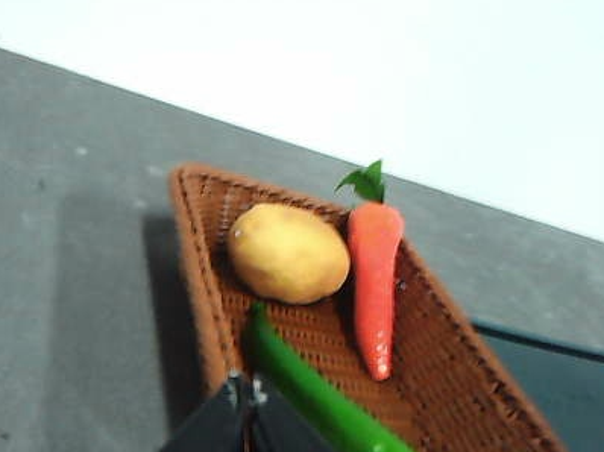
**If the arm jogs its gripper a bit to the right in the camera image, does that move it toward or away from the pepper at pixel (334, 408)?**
toward

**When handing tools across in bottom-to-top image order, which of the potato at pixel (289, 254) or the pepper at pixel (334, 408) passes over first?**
the pepper

